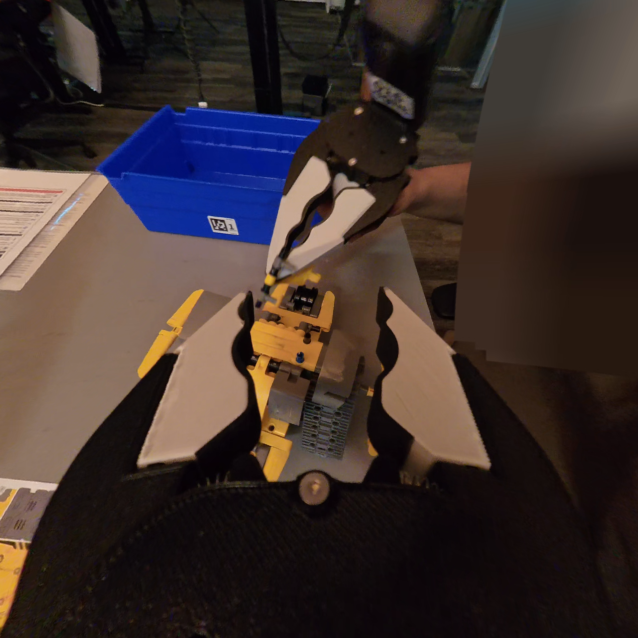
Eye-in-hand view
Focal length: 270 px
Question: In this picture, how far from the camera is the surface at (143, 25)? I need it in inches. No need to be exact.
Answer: About 125 in

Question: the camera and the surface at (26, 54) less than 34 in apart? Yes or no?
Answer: No

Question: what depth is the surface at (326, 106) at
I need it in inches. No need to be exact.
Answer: About 97 in

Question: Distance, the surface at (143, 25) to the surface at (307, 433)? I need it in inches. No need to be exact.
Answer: About 201 in

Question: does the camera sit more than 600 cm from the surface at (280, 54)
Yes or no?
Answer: No

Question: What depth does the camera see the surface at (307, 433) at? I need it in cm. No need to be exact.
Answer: About 22 cm

